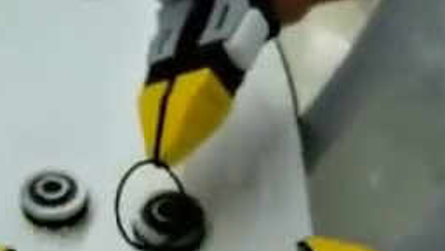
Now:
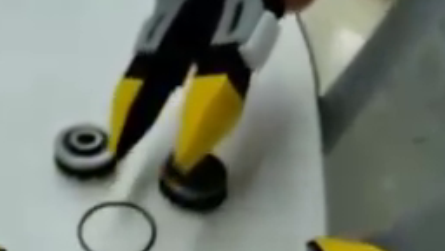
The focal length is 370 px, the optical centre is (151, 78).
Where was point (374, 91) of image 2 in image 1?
[357, 102]
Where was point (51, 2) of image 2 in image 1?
[20, 29]
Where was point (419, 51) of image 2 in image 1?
[402, 59]
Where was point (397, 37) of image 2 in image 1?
[378, 45]
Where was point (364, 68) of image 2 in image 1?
[345, 79]
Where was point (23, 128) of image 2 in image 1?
out of view
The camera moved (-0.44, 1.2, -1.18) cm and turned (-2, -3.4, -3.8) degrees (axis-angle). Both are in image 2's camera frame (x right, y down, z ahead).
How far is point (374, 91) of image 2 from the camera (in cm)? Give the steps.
In image 1: (357, 102)
Lens distortion: too large to triangulate
Estimated depth ≈ 28.8 cm
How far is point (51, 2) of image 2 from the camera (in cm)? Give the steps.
In image 1: (20, 29)
Lens distortion: too large to triangulate
Estimated depth ≈ 52.0 cm
